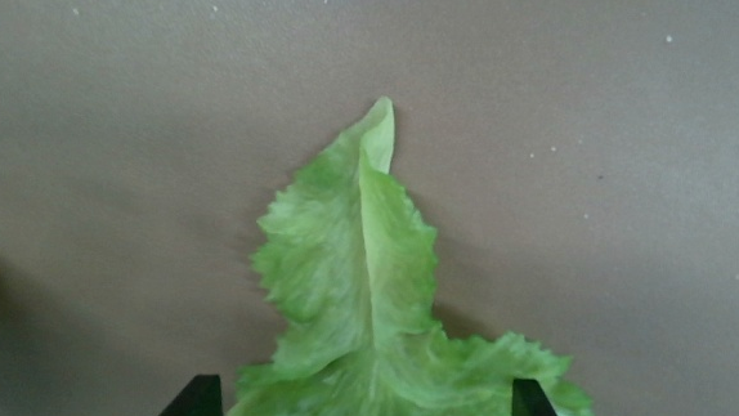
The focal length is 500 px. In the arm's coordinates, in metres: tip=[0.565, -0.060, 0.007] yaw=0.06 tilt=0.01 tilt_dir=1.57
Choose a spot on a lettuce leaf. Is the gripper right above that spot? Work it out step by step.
Lettuce leaf: pixel (363, 323)
Where the gripper would land: (370, 389)
Offset right in the picture ~ -0.002 m
Offset up in the picture ~ 0.023 m
Picture right, in the arm's axes = (cos(yaw), sin(yaw)) = (cos(0.06), sin(0.06)) = (0.998, 0.060)
Picture up, in the arm's axes = (-sin(yaw), cos(yaw)) = (-0.060, 0.998)
Move = offset right * picture right + offset up * picture up = -0.002 * (0.998, 0.060) + 0.023 * (-0.060, 0.998) = (-0.003, 0.023) m
New position = tip + move = (0.565, -0.060) + (-0.003, 0.023) = (0.562, -0.037) m
Distance to move = sqrt((-0.003)**2 + 0.023**2) = 0.023 m
Lined up (within 0.02 m)? 0.023 >= 0.02, so no
